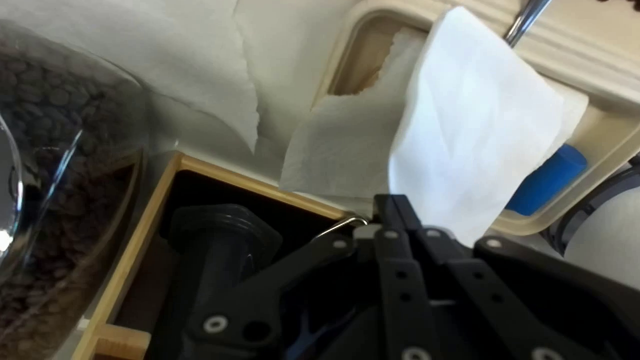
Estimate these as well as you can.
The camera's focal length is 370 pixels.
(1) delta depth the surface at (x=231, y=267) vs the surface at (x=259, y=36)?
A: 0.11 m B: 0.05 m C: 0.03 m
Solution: B
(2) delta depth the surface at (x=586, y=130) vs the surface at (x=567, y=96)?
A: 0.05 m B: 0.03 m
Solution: A
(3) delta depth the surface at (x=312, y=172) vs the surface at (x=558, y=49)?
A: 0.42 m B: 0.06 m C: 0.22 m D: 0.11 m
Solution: B
